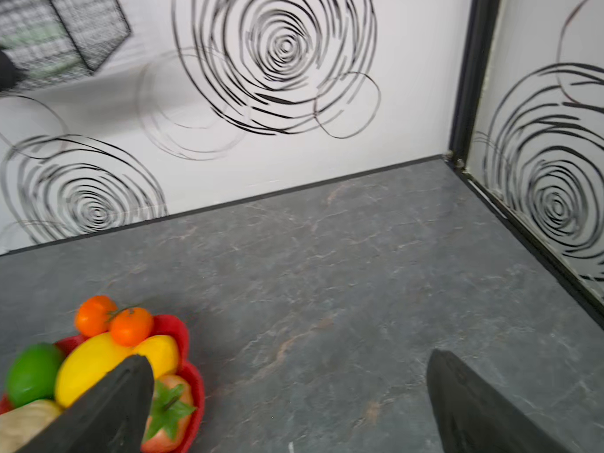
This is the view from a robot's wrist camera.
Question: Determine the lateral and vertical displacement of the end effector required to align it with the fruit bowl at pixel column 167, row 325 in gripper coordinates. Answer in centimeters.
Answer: left 14.2, down 20.0

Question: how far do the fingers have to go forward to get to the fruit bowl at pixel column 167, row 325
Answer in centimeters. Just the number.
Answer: 19.3

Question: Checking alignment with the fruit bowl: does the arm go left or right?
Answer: left

